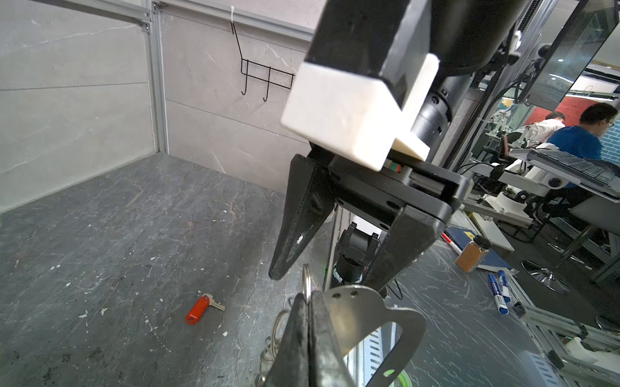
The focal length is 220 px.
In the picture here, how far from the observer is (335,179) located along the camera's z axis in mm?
153

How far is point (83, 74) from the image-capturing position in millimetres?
568

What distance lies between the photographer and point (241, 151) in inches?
32.71

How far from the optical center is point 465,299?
565mm

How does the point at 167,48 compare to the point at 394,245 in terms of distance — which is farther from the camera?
the point at 167,48

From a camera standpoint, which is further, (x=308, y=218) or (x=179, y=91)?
(x=179, y=91)

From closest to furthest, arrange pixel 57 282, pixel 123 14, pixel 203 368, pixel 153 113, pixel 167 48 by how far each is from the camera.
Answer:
pixel 203 368, pixel 57 282, pixel 123 14, pixel 167 48, pixel 153 113

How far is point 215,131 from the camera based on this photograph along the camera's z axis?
0.819m

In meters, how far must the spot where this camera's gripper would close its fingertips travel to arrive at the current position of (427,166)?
0.093

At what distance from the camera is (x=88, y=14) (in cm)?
54.4

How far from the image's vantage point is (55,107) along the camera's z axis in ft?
1.742

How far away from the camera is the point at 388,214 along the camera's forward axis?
155 mm

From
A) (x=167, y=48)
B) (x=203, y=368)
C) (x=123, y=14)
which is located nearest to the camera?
(x=203, y=368)

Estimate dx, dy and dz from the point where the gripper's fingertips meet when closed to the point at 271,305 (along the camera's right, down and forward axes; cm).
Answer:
(-7.7, 18.0, 34.4)

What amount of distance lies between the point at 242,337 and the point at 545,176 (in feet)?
2.707

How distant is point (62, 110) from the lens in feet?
1.795

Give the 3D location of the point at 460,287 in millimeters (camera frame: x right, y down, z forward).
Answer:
(417, 270, 599)

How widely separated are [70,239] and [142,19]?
1.993 ft

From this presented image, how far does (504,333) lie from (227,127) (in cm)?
97.3

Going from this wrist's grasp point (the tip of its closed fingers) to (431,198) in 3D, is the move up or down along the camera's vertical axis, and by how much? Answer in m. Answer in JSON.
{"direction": "up", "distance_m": 0.043}

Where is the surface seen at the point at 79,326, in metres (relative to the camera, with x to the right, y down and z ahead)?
(-0.360, 0.210, 0.339)

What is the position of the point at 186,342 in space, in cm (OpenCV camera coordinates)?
(-20.2, 24.3, 35.4)

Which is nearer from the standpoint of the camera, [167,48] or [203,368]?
[203,368]

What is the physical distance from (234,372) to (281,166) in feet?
1.932

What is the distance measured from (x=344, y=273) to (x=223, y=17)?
2.446ft

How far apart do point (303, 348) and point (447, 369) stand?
515mm

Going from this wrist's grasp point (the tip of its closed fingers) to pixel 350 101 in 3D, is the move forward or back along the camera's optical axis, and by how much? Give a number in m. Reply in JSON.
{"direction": "back", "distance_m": 0.034}
